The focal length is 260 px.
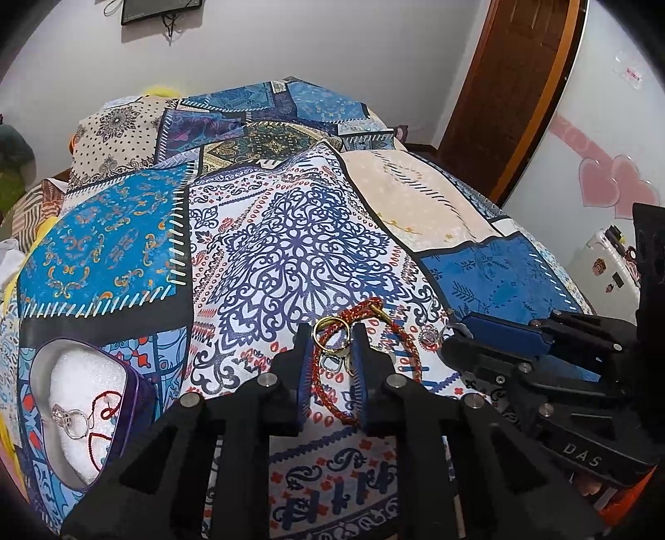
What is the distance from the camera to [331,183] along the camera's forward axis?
0.207 meters

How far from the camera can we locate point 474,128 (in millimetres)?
1494

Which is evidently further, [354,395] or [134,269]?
[134,269]

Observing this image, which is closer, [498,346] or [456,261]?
[498,346]

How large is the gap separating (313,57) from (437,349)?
1.542 m

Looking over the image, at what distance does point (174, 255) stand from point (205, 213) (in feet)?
0.173

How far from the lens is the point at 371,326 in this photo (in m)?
0.132

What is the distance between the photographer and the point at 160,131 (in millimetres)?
390

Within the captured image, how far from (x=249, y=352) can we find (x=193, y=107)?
2.030ft

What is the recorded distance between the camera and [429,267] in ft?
0.552

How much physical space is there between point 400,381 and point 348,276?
0.079 metres

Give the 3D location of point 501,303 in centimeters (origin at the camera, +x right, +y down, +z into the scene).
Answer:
(12.2, 2.6, 15.6)

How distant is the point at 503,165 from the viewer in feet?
4.346

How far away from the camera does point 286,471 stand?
78mm

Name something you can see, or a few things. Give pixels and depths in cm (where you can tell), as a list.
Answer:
- red cord (362, 310)
- tin (139, 386): 9.9 cm
- bedspread (291, 233): 15.9 cm
- gold ring (331, 319)

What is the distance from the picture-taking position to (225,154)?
0.330m

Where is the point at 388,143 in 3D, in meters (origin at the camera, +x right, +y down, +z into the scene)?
(0.124, -0.278, 0.515)

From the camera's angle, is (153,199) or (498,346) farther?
(153,199)
